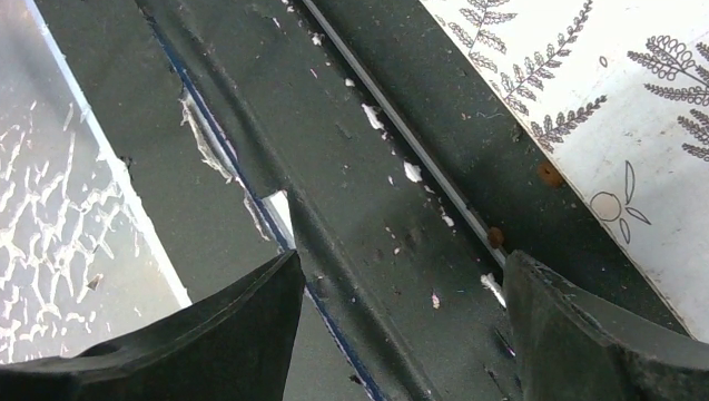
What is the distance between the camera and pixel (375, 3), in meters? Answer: roughly 0.171 meters
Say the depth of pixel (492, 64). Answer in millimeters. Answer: roughly 146 millimeters
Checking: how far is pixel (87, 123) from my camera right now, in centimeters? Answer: roughly 26.1 centimeters
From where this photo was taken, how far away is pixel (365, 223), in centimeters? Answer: roughly 17.2 centimeters
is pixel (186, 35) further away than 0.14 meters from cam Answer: yes
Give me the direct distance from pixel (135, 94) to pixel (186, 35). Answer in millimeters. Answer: roughly 41 millimeters
